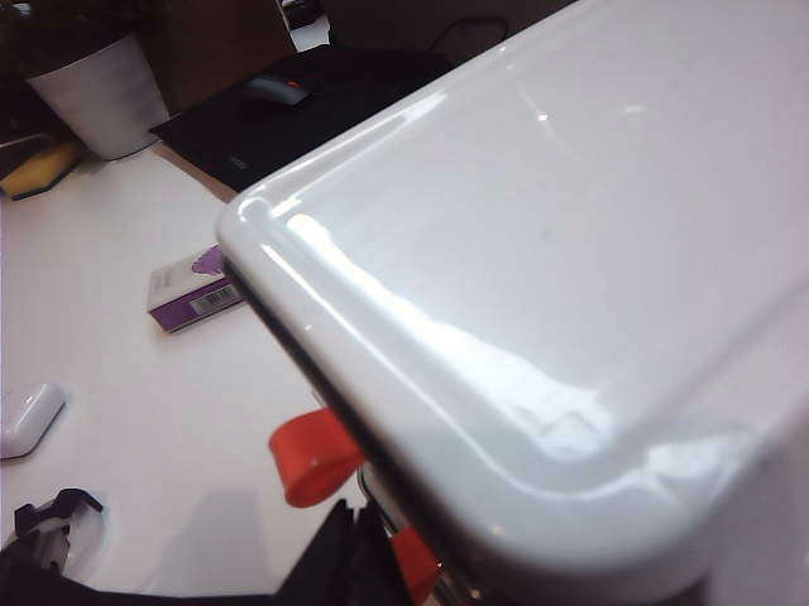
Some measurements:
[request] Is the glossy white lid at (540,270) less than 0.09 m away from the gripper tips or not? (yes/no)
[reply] Yes
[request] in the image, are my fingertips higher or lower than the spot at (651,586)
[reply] Higher
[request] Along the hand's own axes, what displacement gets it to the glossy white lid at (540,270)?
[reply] Right 0.030 m; up 0.036 m; forward 0.023 m
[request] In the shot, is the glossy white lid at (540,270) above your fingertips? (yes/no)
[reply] Yes
